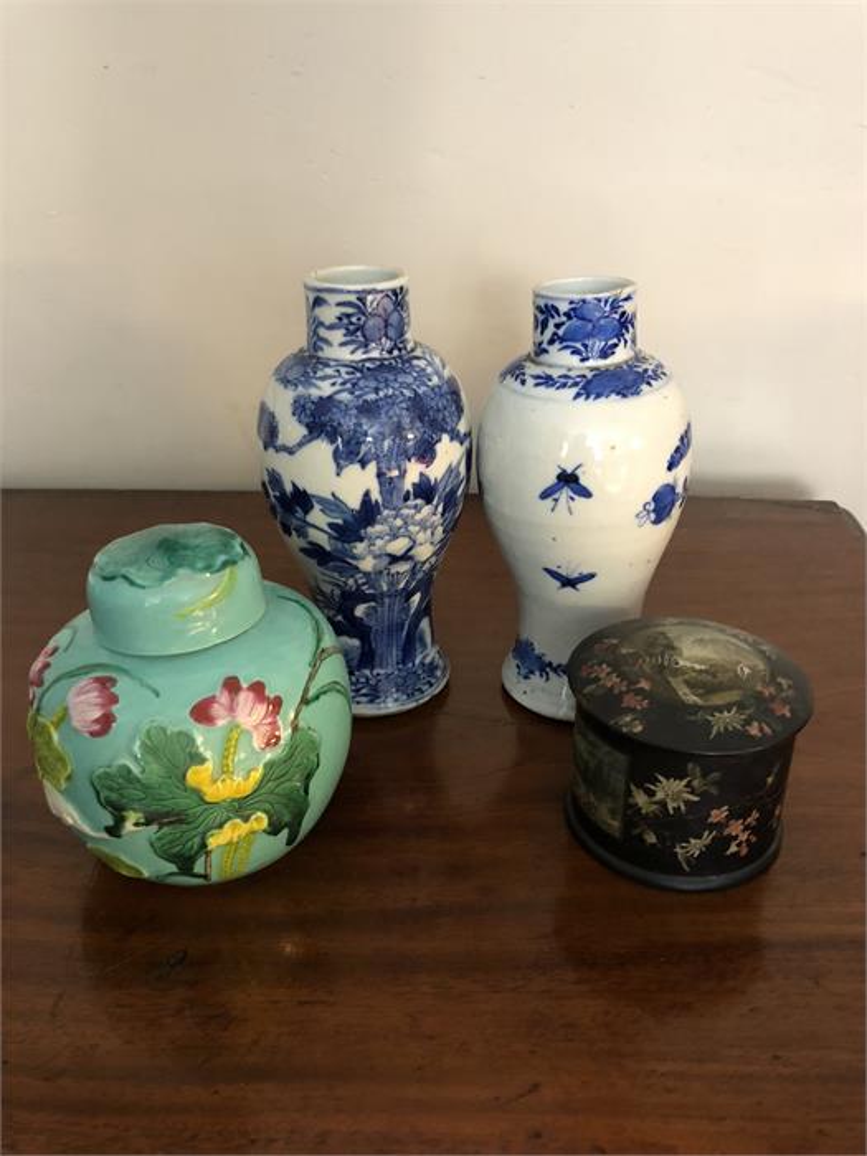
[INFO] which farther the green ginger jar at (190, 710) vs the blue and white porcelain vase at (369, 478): blue and white porcelain vase
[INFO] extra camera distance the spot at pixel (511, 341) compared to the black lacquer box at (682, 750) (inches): 13
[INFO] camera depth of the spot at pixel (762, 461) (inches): 39
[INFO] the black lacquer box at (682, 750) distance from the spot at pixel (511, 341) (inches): 16
